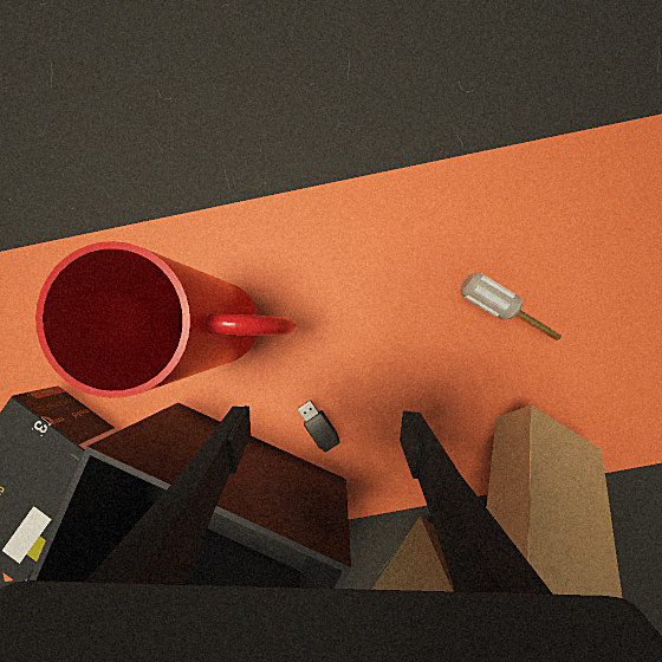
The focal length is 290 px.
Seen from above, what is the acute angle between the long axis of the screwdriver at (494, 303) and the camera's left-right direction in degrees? 31
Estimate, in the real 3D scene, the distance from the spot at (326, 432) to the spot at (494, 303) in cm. 15
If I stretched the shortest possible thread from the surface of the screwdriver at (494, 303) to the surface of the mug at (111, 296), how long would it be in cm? 13
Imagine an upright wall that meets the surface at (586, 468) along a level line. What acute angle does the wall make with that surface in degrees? 51
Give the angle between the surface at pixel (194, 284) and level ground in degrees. 90
